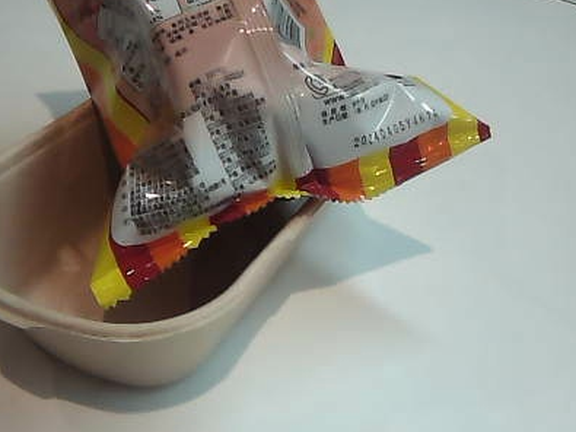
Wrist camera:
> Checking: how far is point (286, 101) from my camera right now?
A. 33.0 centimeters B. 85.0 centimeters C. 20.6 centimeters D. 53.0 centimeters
C
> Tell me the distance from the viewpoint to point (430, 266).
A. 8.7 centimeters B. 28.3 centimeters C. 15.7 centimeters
B
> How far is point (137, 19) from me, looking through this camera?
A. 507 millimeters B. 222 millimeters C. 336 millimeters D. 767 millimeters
B
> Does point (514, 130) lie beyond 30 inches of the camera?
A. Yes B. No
B
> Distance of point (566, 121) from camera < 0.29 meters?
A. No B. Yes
A
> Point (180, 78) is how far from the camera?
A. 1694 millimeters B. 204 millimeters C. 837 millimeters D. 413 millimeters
B
